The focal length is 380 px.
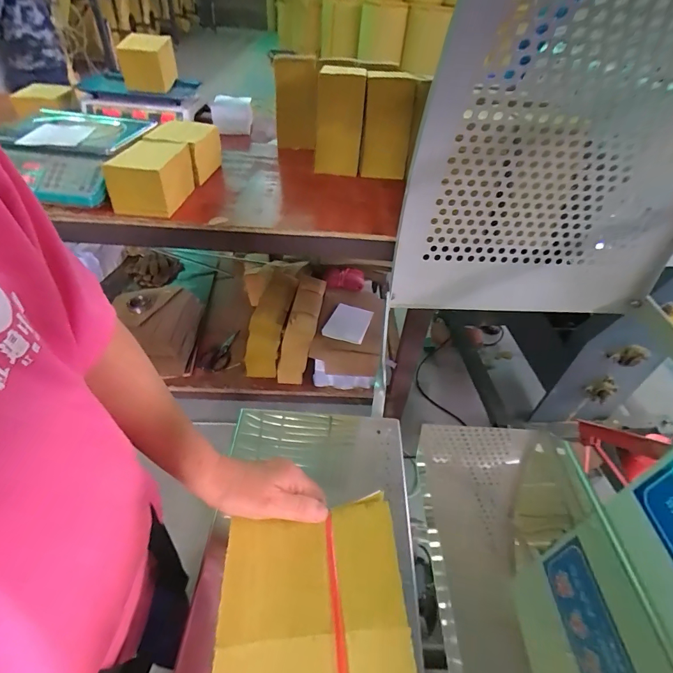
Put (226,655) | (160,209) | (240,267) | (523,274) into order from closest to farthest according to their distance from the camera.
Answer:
(226,655) < (523,274) < (160,209) < (240,267)

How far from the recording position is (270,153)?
1.10 m

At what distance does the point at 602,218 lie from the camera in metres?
0.62

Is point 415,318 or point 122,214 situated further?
point 415,318

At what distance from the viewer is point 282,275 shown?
119.8cm

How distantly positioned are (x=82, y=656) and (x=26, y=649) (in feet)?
0.17

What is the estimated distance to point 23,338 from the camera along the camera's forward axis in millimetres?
200

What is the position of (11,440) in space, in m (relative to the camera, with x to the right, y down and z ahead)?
(-0.162, 0.052, 0.188)

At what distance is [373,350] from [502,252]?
1.443 feet

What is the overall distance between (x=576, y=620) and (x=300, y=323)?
79.0 cm

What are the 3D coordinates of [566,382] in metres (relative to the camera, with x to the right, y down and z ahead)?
(0.716, 0.142, 1.176)

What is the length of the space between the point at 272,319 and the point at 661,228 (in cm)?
83.1

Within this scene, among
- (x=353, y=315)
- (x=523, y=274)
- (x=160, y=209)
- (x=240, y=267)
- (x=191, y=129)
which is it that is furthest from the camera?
(x=240, y=267)

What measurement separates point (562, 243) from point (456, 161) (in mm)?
257

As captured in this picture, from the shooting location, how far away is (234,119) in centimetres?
118.9

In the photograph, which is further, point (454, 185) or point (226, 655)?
point (454, 185)

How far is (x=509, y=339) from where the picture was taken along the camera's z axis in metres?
1.81

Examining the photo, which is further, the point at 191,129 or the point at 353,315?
the point at 353,315

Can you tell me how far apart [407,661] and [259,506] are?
0.17 meters

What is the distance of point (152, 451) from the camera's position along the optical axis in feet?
1.22

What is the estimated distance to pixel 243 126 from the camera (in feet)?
3.90

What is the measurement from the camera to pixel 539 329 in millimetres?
1341

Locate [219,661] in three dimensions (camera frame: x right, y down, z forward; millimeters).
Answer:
(-93, 259, 300)
